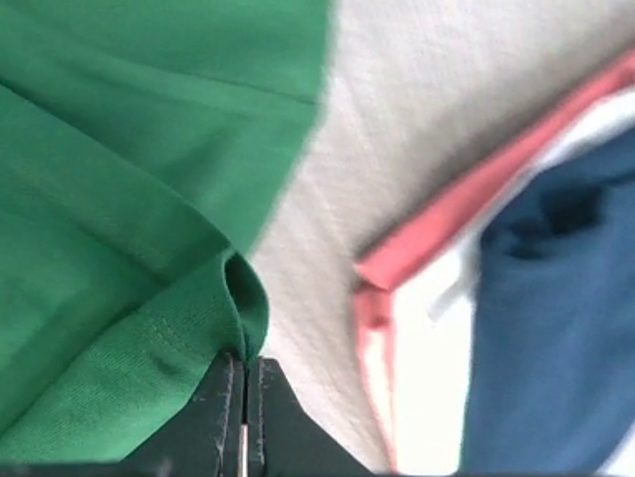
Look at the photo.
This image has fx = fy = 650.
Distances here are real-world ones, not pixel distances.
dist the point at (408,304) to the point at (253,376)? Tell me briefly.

Close to 6.5 inches.

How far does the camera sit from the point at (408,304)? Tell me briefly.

Around 11.0 inches.

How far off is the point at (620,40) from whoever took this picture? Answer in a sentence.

Its depth is about 13.8 inches.

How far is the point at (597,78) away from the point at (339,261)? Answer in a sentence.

They're about 6.3 inches apart.

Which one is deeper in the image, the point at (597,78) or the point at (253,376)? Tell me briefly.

Probably the point at (597,78).

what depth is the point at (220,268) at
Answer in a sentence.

That's 6.9 inches.

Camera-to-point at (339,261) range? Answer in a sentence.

It's roughly 11.7 inches from the lens.

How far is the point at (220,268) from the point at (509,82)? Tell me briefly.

Estimated: 7.8 inches.

